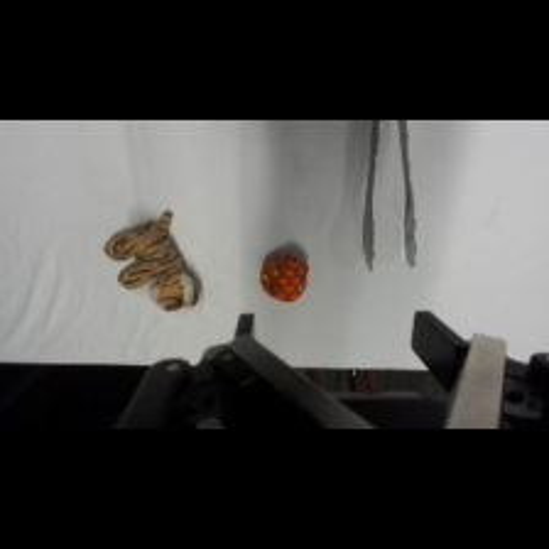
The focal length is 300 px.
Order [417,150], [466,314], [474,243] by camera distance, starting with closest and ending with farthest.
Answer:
[417,150], [474,243], [466,314]

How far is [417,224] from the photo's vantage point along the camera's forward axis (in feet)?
1.333

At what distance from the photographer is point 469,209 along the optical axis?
15.61 inches

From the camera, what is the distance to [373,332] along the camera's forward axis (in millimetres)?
474

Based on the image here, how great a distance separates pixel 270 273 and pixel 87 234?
269mm

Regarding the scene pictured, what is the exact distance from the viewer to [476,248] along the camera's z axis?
1.368 ft

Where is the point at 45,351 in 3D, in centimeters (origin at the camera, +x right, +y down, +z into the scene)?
(-39.1, 12.5, 50.3)

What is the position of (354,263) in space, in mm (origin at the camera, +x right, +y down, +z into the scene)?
(114, -22, 432)

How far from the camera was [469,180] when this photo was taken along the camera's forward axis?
382 millimetres

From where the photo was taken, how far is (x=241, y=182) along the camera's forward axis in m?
0.391

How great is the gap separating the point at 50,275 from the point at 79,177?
16.3 centimetres

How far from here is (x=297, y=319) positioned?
0.469m

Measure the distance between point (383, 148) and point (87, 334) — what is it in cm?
52.7

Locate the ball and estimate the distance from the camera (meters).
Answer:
(283,275), 0.389 meters

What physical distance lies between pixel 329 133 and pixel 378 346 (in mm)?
330

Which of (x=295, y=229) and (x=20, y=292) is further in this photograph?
(x=20, y=292)

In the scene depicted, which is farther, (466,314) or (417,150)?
(466,314)

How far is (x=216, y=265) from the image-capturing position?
1.436 feet
